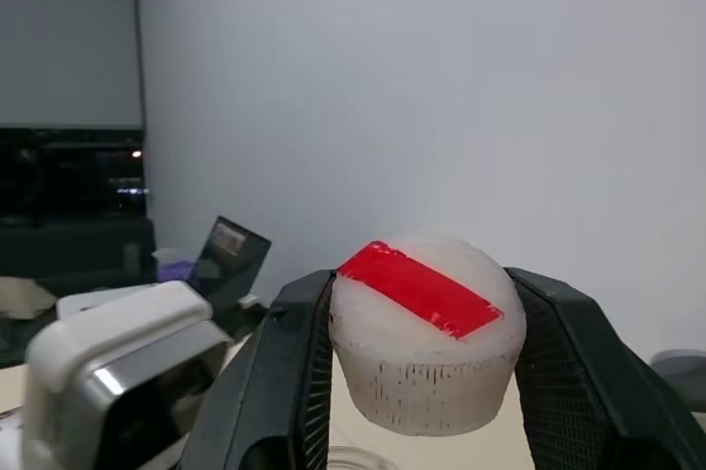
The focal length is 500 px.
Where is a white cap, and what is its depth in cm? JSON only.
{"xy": [427, 331], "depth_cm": 7.8}
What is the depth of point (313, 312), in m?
0.075
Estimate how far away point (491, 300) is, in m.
0.082
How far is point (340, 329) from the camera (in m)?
0.084
